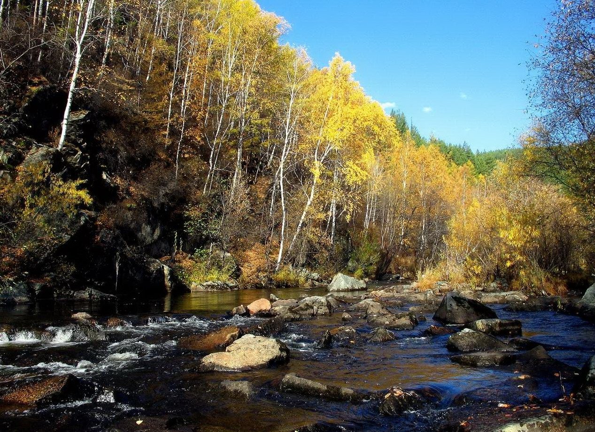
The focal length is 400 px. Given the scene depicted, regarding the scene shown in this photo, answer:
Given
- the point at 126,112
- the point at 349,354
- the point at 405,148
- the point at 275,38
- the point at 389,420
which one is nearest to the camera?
the point at 389,420

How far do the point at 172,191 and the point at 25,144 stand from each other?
8.58 m

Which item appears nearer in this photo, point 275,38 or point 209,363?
point 209,363

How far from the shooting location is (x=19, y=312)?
12.6m

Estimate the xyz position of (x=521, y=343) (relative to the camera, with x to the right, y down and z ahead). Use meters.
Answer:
(5.02, 2.86, 8.86)

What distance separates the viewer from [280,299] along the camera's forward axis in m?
17.0

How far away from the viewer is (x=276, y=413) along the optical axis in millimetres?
5508

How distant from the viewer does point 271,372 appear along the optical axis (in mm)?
7414

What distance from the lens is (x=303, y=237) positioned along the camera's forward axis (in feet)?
88.0

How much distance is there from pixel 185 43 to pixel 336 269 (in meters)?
19.9

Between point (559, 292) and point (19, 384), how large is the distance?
1997 cm

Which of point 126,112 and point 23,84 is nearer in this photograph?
point 23,84

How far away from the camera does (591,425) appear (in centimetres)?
429

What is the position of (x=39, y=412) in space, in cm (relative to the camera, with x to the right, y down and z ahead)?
(-352, 267, 540)

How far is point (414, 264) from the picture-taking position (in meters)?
38.2

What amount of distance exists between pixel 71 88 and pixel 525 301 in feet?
72.0

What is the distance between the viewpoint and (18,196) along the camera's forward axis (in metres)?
14.5

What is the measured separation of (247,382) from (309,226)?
20846 mm

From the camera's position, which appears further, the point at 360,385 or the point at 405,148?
the point at 405,148

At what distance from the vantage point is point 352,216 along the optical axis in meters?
39.1

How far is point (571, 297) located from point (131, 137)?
80.3 ft

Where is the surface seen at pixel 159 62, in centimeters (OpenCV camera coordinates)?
(-1055, -1169, 3025)

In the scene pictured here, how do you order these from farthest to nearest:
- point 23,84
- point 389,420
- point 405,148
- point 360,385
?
point 405,148, point 23,84, point 360,385, point 389,420
